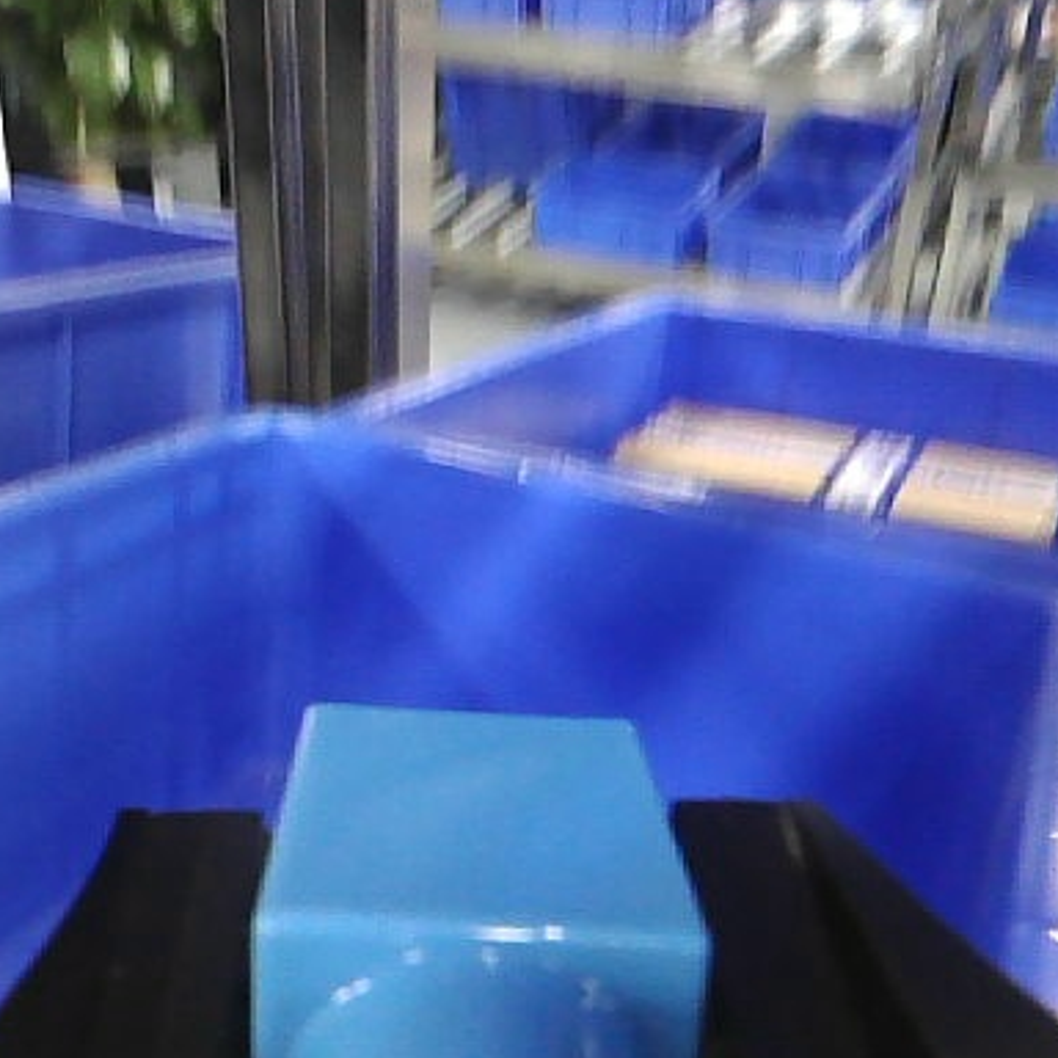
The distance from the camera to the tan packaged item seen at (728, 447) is 84.9 centimetres.
